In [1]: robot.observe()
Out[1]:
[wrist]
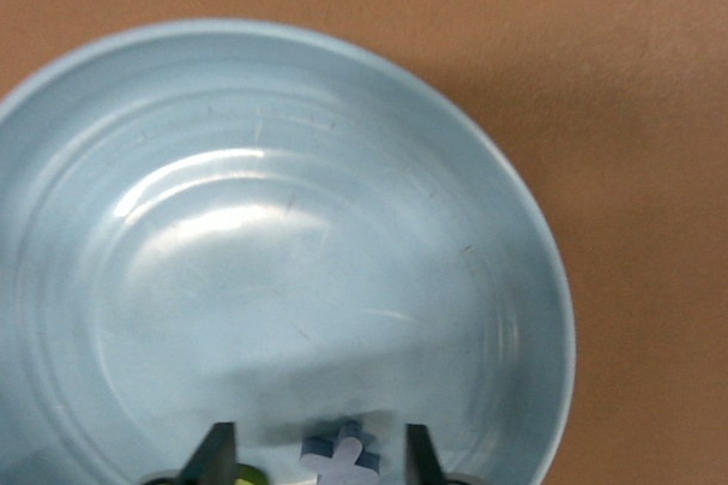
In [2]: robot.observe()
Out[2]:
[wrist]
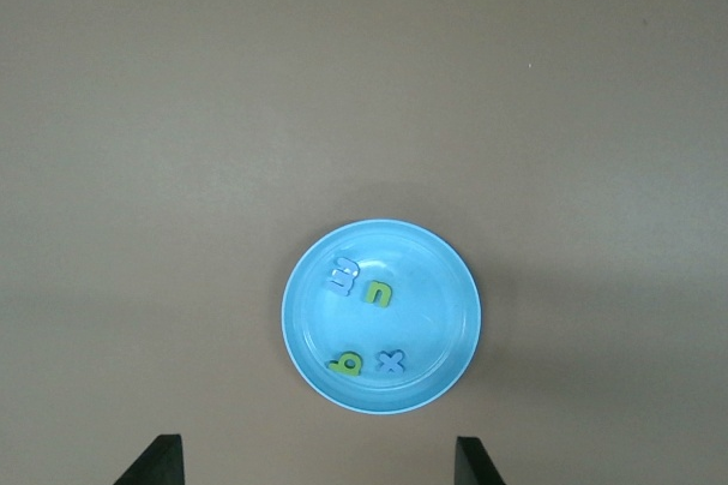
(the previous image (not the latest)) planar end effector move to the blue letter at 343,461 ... 9 mm right, 0 mm up.
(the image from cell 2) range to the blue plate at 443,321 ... 483 mm.
